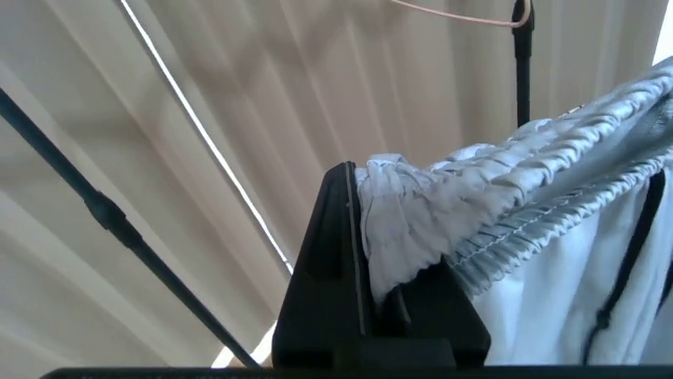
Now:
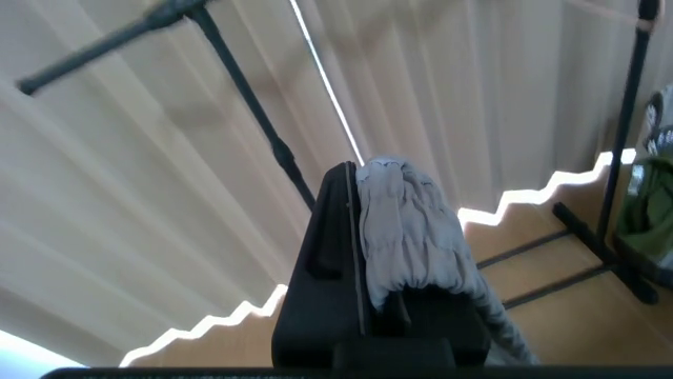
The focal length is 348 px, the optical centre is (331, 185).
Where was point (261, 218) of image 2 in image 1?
[140, 290]
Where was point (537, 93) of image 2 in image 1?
[443, 126]
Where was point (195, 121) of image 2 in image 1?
[23, 175]
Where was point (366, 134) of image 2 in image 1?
[259, 179]
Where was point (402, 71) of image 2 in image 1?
[288, 106]
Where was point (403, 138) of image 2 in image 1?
[304, 182]
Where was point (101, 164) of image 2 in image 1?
out of view
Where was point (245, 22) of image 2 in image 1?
[79, 51]
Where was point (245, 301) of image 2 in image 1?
out of view
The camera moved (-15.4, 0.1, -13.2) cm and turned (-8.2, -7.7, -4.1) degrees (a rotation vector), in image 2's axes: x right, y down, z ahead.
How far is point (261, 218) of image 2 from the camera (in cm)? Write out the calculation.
Match in image 1: (140, 290)
Lens distortion: small
With the camera's turn undone = (140, 290) rotated by (8.2, 7.7, 4.1) degrees = (197, 222)
Shift in x = 197 - 261 = -64 px
Pixels from centre = 197 - 331 = -134 px
Depth = (focal length · move right - pixels from centre · move ahead) / shift = (348 · (-15.4) - (-134) · (-13.2)) / (-64) = (-5359.2 - 1768.8) / (-64) = -7128 / (-64) = 111.4 cm
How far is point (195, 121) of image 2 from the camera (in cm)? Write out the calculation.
Match in image 1: (23, 175)
Lens distortion: small
With the camera's turn undone = (23, 175) rotated by (8.2, 7.7, 4.1) degrees = (97, 109)
Shift in x = 97 - 195 = -98 px
Pixels from centre = 97 - 331 = -234 px
Depth = (focal length · move right - pixels from centre · move ahead) / shift = (348 · (-15.4) - (-234) · (-13.2)) / (-98) = (-5359.2 - 3088.8) / (-98) = -8448 / (-98) = 86.2 cm
